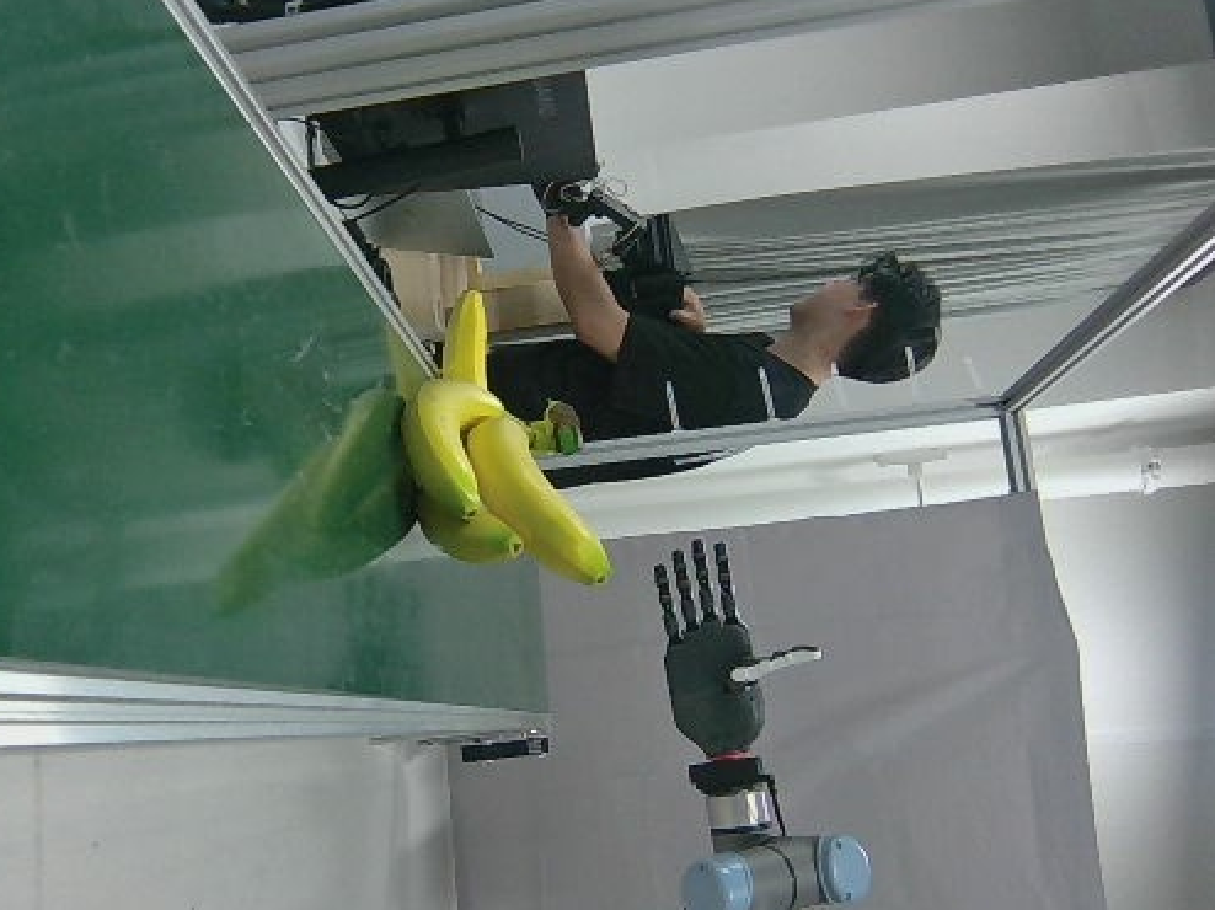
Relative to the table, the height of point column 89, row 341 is 0.0 centimeters.
